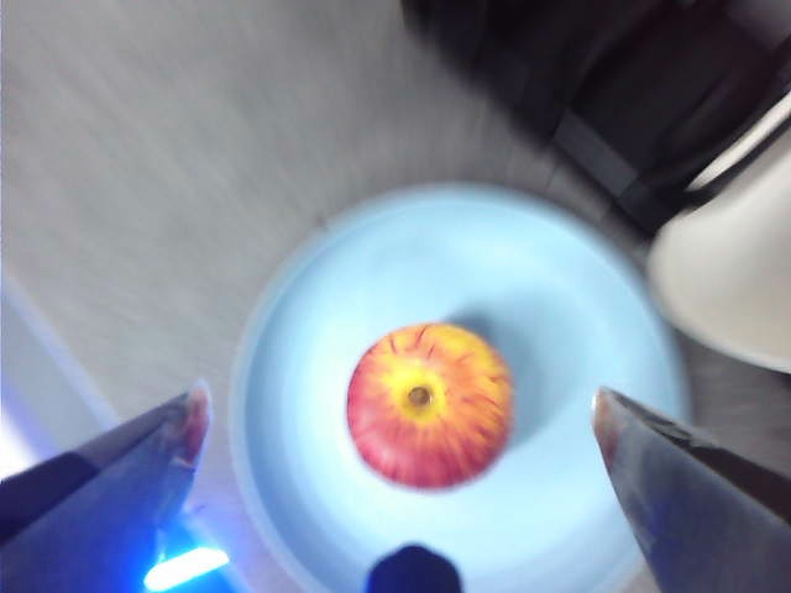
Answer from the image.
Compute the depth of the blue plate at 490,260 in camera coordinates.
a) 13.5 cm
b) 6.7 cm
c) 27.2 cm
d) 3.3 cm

c) 27.2 cm

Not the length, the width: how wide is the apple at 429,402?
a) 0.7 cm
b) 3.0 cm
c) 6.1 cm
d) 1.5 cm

c) 6.1 cm

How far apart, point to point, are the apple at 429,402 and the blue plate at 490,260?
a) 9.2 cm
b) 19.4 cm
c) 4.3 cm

a) 9.2 cm

